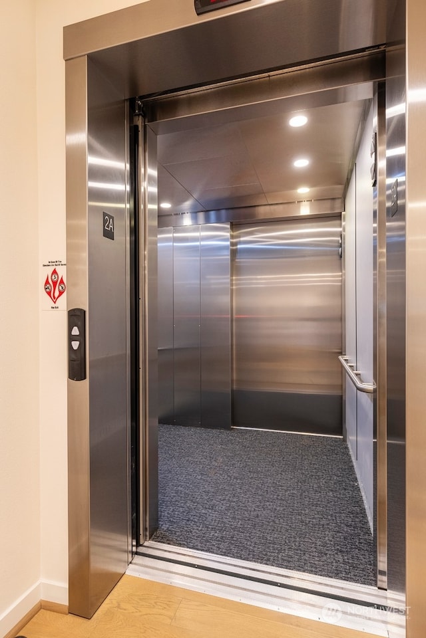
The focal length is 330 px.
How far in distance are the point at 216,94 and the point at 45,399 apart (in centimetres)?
172

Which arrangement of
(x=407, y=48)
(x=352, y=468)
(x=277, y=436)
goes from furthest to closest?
1. (x=277, y=436)
2. (x=352, y=468)
3. (x=407, y=48)

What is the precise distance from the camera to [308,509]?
227 centimetres

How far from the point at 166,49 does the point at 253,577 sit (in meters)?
2.39

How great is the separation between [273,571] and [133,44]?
2449mm

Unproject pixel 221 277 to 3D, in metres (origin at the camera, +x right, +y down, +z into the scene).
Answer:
(0.10, -0.51, 4.08)

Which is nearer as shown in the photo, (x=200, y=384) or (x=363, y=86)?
(x=363, y=86)

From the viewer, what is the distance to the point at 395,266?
131 cm

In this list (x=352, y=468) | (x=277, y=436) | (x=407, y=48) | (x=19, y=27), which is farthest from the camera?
(x=277, y=436)

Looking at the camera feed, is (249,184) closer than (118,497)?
No

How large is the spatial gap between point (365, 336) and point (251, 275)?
6.71 feet

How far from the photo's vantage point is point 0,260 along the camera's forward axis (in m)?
1.34

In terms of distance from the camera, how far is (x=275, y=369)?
4.04m

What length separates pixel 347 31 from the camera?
1.28 meters

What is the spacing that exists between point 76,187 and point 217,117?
2.84ft

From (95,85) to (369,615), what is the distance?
8.37 ft

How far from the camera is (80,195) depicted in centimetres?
142

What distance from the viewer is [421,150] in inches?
43.9

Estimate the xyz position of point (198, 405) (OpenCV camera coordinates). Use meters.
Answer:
(-0.18, 1.08, 4.18)

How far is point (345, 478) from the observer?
2.74 meters

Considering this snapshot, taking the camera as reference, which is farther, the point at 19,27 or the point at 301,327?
the point at 301,327

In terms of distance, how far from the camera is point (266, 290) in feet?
13.3

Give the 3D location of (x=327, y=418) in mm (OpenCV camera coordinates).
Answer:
(1304, 1137, 3824)
